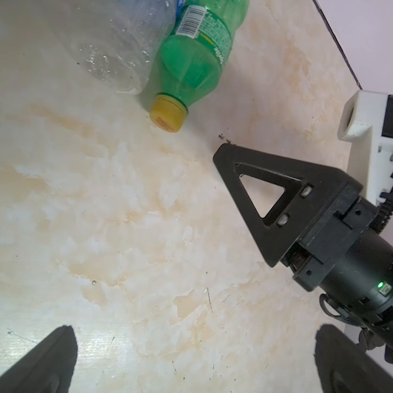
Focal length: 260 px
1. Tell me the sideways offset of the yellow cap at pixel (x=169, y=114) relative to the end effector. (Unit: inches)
left: 0.7in
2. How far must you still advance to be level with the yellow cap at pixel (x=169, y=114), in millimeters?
approximately 164mm
